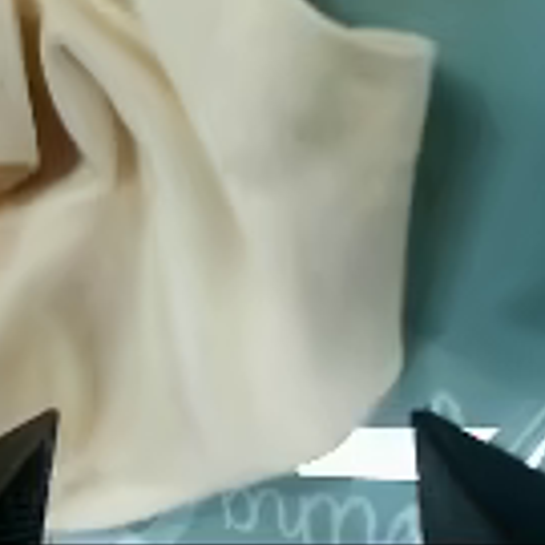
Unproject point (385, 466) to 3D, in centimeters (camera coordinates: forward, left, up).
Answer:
(21.8, -2.6, -4.5)

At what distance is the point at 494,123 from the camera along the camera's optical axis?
0.159m

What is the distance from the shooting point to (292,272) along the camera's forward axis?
184 millimetres

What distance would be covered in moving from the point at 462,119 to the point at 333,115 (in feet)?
0.075

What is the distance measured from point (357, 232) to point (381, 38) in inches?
1.47

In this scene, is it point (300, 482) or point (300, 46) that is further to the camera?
point (300, 482)

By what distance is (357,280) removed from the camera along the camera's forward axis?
18.5cm

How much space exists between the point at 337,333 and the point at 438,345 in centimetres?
2.1

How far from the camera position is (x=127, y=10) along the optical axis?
19.0 cm

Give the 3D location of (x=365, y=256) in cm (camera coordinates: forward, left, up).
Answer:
(18.2, -1.8, 0.3)

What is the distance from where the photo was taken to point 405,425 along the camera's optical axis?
0.208 meters

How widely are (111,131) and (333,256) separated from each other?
0.063 metres

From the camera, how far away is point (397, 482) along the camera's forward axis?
218 mm

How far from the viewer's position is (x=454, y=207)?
0.566ft

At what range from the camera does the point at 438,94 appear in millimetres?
164

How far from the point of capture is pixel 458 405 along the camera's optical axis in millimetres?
195

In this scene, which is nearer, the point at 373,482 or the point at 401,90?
the point at 401,90

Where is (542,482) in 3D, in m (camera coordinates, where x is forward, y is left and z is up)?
(0.158, -0.045, -0.035)

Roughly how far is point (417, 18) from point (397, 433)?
0.311ft

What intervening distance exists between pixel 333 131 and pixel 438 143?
19mm

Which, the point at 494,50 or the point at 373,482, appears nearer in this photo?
the point at 494,50
